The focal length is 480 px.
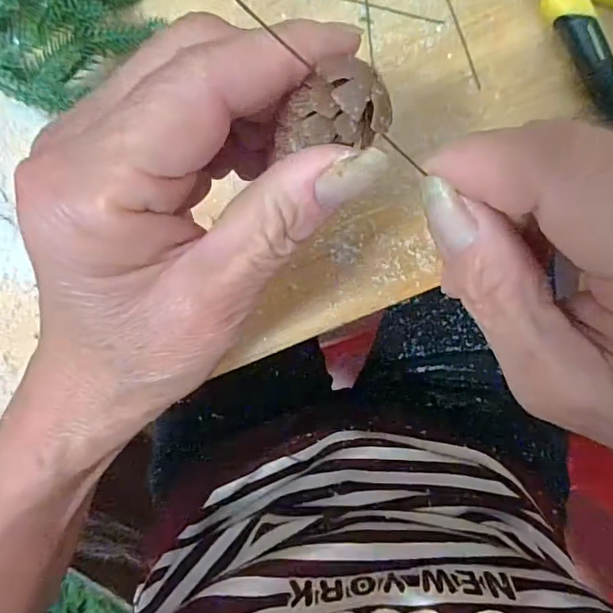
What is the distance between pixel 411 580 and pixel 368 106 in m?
0.21

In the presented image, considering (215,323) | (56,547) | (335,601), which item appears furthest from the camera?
(335,601)

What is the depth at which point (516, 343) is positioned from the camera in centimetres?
12.1

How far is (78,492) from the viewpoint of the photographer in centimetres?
18.1

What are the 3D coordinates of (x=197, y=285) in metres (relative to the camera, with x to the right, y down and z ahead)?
(-0.026, -0.006, 0.117)

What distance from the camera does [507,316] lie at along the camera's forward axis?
4.72 inches

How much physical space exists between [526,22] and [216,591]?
1.000ft

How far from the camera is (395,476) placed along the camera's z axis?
31.7 centimetres

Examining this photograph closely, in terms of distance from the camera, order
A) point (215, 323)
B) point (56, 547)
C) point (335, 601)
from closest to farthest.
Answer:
1. point (215, 323)
2. point (56, 547)
3. point (335, 601)

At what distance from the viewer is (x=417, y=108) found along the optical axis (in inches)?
9.13

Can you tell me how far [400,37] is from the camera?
232 millimetres

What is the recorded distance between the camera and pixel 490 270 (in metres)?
0.12

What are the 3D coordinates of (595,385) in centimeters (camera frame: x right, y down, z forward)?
(7.1, 1.9, 11.5)

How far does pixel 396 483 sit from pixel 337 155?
256 mm

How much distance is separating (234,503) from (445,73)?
29.0 cm

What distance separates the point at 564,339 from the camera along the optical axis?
0.12 m

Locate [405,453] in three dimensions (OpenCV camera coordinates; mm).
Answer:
(69, 99, 331)

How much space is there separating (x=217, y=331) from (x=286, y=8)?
0.628 feet

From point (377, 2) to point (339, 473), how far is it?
272 mm

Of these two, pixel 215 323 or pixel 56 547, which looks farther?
pixel 56 547

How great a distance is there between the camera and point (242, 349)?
25.2 centimetres

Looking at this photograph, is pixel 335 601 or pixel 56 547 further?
pixel 335 601

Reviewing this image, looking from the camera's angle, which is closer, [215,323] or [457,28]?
[215,323]
